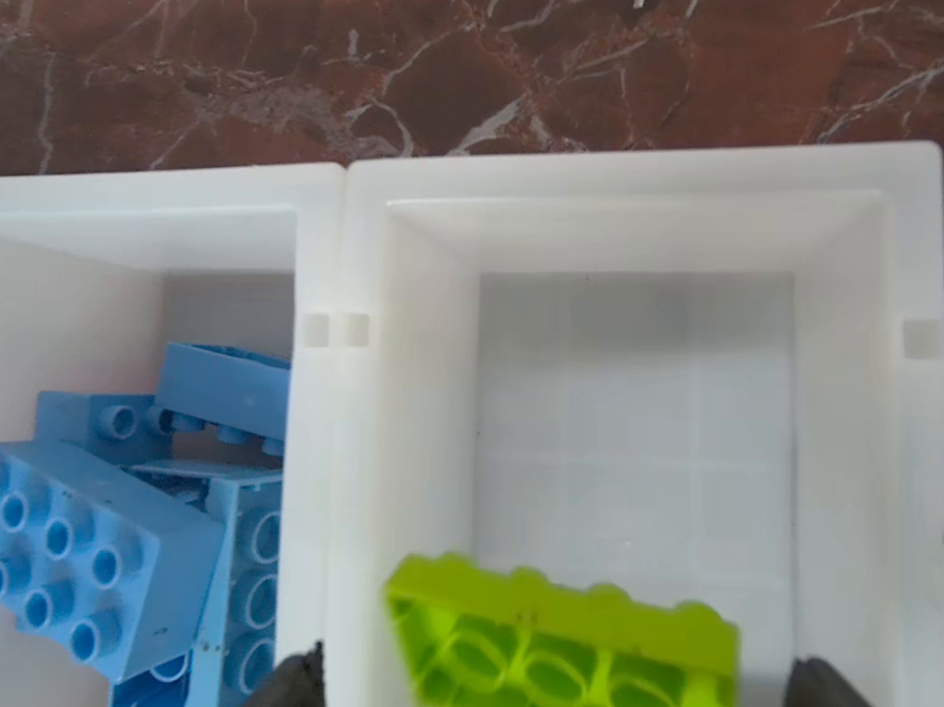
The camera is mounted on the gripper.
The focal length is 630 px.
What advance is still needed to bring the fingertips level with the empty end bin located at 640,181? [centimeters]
6.3 centimeters.

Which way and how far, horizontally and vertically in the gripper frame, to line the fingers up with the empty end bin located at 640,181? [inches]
Right by 0.8 inches / up by 2.2 inches.

